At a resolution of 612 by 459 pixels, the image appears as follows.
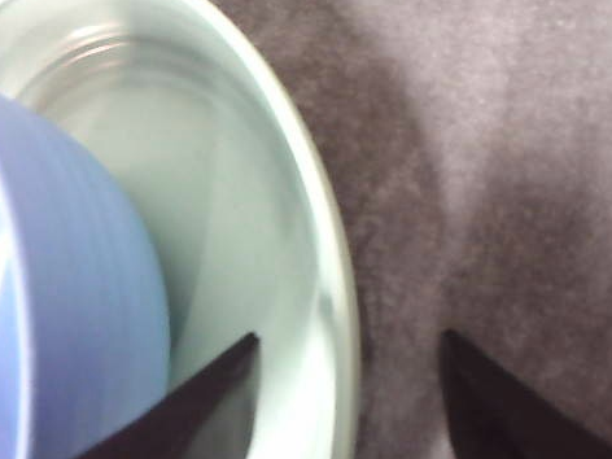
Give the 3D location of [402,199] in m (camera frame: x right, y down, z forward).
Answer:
(0.022, -0.007, 0.130)

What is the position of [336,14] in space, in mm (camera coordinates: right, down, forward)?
(7, -53, 141)

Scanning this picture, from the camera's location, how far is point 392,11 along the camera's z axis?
133mm

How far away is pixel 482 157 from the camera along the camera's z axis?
0.394 feet

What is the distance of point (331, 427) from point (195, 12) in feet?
0.318

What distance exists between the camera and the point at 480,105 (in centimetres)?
12.1

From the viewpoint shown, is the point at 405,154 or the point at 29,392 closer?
the point at 29,392

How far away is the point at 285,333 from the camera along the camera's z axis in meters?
0.140

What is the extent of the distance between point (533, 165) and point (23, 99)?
0.171 metres

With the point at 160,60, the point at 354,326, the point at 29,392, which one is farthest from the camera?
the point at 160,60

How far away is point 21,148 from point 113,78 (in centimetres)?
7.1

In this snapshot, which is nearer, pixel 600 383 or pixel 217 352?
pixel 600 383

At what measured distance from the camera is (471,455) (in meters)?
0.100

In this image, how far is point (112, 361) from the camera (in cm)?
11.7

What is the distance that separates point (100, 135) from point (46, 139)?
6.0cm

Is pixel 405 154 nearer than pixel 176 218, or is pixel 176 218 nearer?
pixel 405 154

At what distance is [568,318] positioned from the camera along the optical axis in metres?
0.110

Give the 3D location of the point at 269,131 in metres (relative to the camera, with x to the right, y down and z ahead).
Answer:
(-0.009, -0.023, 0.139)

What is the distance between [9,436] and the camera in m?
0.173

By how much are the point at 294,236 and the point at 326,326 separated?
2.2cm

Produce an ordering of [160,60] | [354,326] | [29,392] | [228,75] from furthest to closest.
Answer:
1. [160,60]
2. [228,75]
3. [354,326]
4. [29,392]

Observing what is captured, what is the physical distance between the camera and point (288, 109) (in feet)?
0.383
